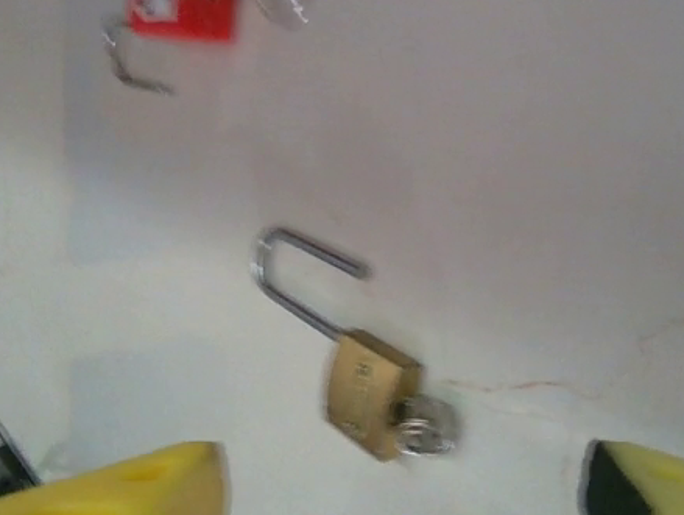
straight-line distance the small brass padlock at (371, 392) to the silver key at (430, 426)	1.9 cm.
the point at (49, 64) depth from viewpoint	37.5 cm.
the small brass padlock at (371, 392) z distance from camera	17.1 cm.
